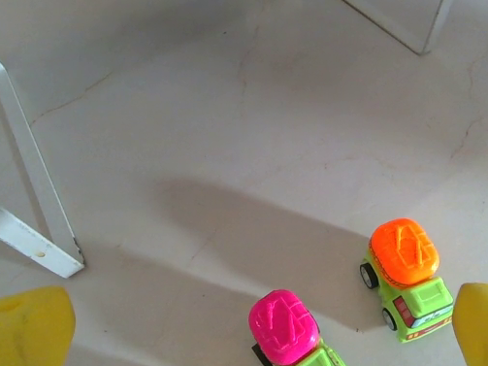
The orange-topped car seen at (401, 262): how wide, in centimetres?
3.2 centimeters

I'd like the real length of the orange-topped car seen at (401, 262), please. (Unit: centimetres)
5.4 centimeters

Depth reading at the orange-topped car seen at (401, 262), in centimetres?
16.8 centimeters

